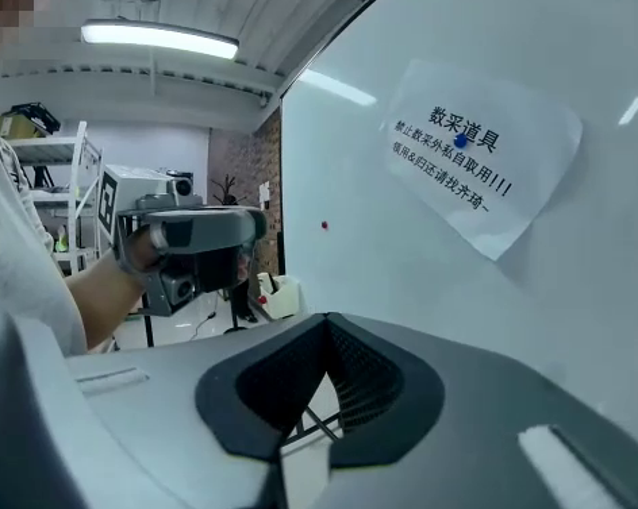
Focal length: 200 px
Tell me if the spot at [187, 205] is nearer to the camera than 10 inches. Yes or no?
yes

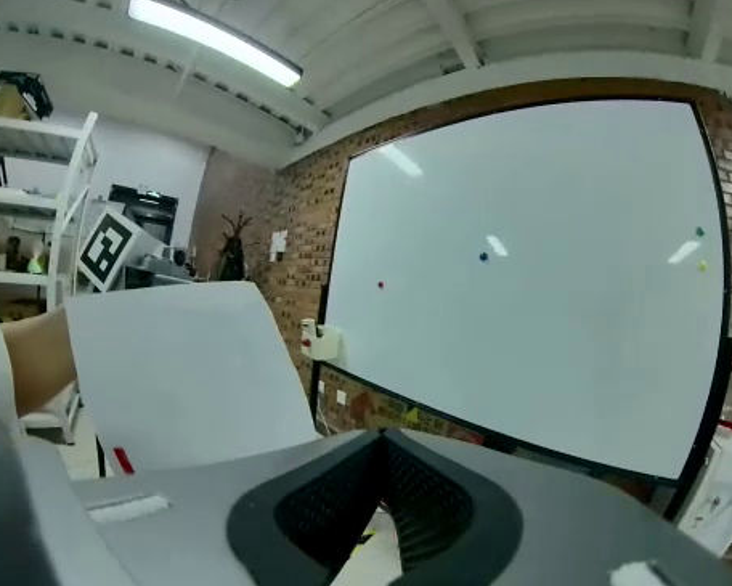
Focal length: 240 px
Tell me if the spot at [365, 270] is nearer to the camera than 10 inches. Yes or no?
no

